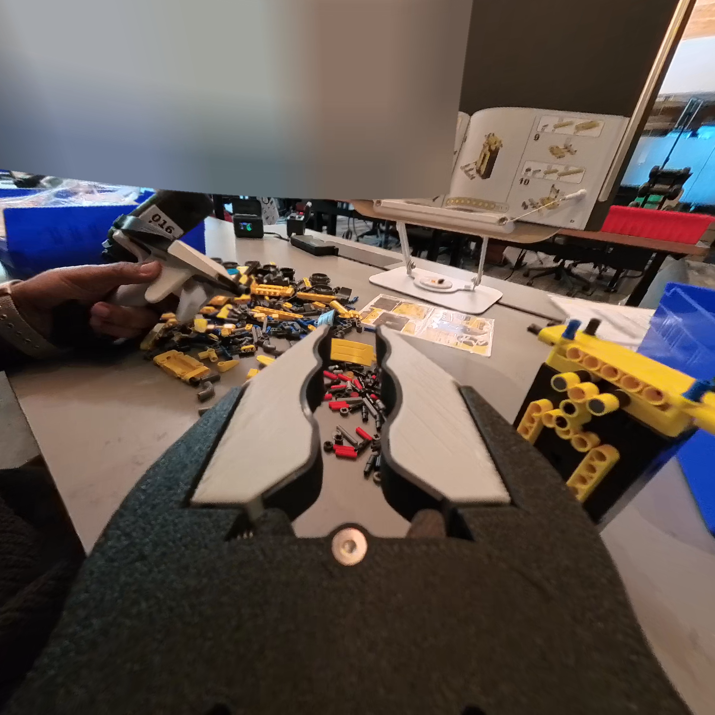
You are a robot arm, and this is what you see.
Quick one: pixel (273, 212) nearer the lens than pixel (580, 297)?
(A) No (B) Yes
A
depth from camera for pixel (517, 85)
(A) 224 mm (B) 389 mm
B
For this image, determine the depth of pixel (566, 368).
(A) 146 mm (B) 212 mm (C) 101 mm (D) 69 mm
A
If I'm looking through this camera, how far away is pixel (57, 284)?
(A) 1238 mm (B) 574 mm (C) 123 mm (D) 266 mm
D
